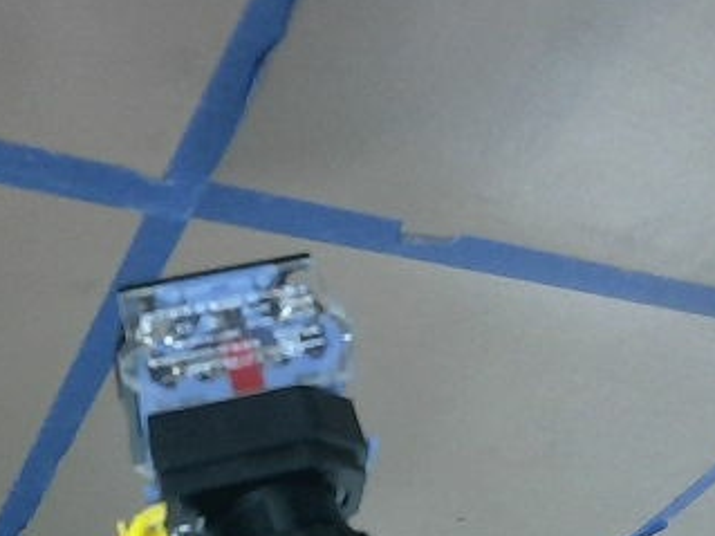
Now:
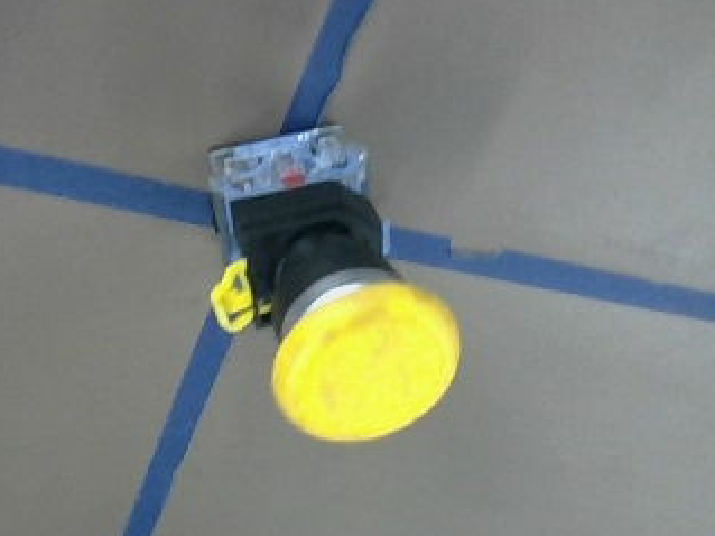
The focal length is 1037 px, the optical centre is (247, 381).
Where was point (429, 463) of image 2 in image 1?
hidden
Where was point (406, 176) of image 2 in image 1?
[357, 150]
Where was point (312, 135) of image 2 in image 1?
moved
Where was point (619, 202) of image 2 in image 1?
[605, 185]
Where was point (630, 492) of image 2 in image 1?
[563, 473]
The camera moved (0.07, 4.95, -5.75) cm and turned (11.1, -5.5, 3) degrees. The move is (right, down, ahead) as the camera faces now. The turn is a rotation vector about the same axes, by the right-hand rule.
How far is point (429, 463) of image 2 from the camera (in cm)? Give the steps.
Same point in image 1: hidden, so can't triangulate
Depth by eye ≈ 35.7 cm
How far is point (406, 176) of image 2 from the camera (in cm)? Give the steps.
Same point in image 1: (357, 150)
Lens distortion: small
Corrected for the turn = (357, 150) rotated by (-11.1, 5.5, -3) degrees = (448, 345)
Parallax in y = 345 - 176 = 169 px
Pixels from centre = 345 - 381 = -36 px
Depth = (focal length × move down - pixels from centre × move ahead) / parallax = (1037 × 4.95 - (-36) × (-5.75)) / 169 = (5133.15 - 207) / 169 = 4926.15 / 169 = 29.1 cm
